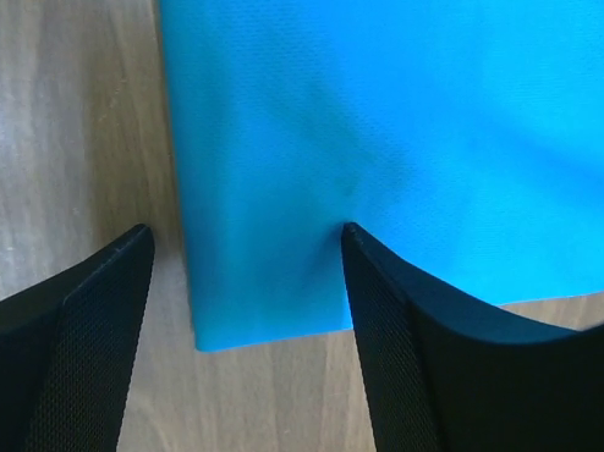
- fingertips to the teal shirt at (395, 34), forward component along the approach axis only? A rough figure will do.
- About 4 centimeters along the axis.
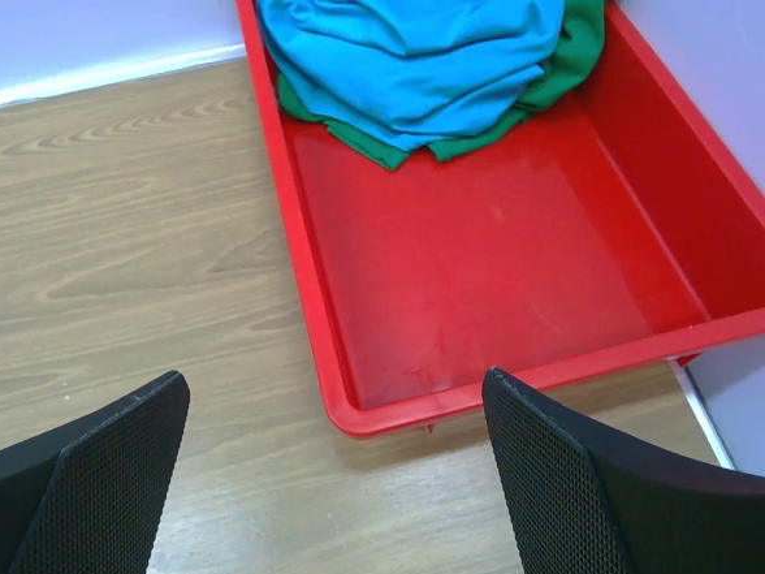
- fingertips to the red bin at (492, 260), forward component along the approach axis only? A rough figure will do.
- About 20 centimeters along the axis.
